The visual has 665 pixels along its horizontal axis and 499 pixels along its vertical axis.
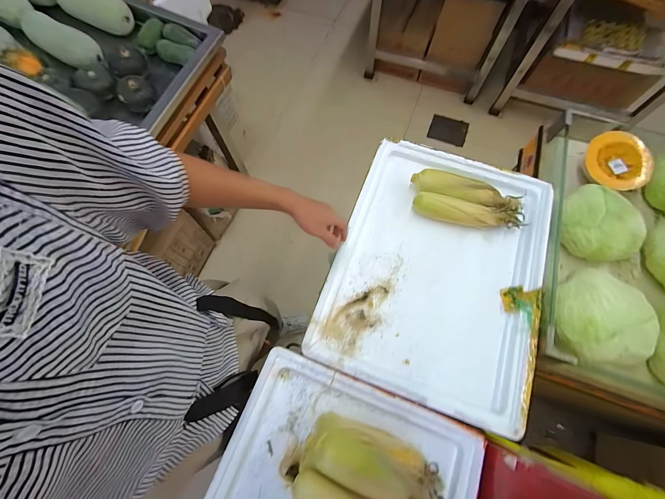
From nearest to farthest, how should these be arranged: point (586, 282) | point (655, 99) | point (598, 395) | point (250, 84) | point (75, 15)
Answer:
point (586, 282) → point (598, 395) → point (75, 15) → point (655, 99) → point (250, 84)

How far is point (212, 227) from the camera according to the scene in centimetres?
138.9

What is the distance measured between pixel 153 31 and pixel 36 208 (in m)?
1.046

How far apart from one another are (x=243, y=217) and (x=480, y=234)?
118.9 centimetres

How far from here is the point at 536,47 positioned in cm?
143.7

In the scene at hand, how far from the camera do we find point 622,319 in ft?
1.822

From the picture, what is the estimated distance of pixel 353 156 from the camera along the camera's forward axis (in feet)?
6.802

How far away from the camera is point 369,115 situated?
1957mm

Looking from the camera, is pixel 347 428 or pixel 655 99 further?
pixel 655 99

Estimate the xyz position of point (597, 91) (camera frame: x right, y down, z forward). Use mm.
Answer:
(1377, -820, 1510)

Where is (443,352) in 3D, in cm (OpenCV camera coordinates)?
(23.8, 22.1, 62.2)

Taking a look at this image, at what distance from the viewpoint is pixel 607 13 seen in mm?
1194

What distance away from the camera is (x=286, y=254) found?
5.010 ft

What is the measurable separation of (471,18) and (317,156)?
3.831ft

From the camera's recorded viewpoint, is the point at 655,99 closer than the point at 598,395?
No

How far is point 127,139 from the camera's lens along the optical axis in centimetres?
35.0

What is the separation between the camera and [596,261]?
2.186 ft

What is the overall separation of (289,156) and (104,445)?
6.990 ft

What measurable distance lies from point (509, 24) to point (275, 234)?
1.484 metres

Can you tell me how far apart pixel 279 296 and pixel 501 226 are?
103.5 centimetres

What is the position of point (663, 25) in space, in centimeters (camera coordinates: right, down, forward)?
(144.1, -97.5, 126.5)

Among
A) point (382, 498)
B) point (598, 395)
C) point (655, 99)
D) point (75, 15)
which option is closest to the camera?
point (382, 498)
